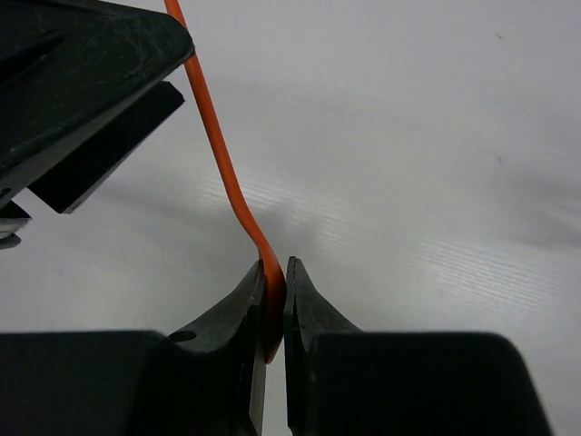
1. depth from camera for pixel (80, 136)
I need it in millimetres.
Around 98 millimetres.
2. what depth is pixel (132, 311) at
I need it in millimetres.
Around 312 millimetres.
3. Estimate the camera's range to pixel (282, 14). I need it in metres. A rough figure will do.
Around 0.33 metres.
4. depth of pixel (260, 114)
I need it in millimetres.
Around 320 millimetres.
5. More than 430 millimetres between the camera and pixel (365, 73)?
No.
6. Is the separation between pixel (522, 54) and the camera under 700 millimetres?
Yes.
